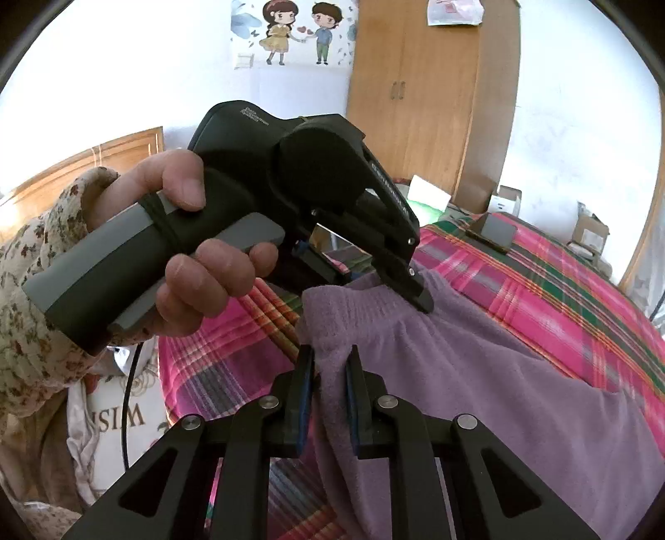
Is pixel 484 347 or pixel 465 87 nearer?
pixel 484 347

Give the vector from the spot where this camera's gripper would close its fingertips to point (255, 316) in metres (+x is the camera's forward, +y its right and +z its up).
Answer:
(0.060, -0.059, 0.013)

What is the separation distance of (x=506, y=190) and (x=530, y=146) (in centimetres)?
34.2

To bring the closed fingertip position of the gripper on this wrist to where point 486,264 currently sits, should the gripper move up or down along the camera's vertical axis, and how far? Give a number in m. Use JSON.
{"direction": "up", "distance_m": 0.064}

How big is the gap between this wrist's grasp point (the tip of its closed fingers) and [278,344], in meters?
0.06

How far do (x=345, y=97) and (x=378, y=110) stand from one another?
1.082ft

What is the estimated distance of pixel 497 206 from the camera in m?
1.21

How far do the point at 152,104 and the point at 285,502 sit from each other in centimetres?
144.9

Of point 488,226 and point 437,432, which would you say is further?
point 488,226

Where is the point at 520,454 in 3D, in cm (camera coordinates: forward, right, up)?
(9.5, 11.2, -10.0)

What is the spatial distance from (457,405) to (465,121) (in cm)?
112.8

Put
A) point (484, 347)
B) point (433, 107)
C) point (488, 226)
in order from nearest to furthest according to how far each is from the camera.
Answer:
point (484, 347) < point (488, 226) < point (433, 107)

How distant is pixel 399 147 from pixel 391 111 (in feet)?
0.69

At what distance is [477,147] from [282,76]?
3.548 ft

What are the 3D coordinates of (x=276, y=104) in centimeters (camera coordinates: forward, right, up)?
(113.8, -30.7, 100.6)

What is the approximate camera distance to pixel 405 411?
0.247 feet

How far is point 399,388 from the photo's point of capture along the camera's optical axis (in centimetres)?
14.1

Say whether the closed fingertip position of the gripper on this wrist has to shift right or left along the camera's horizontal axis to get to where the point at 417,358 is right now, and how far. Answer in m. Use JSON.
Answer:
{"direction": "right", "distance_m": 0.054}

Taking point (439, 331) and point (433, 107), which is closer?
point (439, 331)

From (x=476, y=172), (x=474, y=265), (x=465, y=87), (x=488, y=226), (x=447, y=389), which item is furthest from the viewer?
(x=476, y=172)

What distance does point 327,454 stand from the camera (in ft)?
0.34

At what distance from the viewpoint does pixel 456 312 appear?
0.618ft

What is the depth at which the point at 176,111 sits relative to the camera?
86.7 centimetres

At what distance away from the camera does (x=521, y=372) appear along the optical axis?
0.474ft

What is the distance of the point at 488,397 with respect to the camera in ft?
0.46

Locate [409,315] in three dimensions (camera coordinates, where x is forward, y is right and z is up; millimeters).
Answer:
(177, 56, -22)

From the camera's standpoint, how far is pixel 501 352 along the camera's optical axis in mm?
157
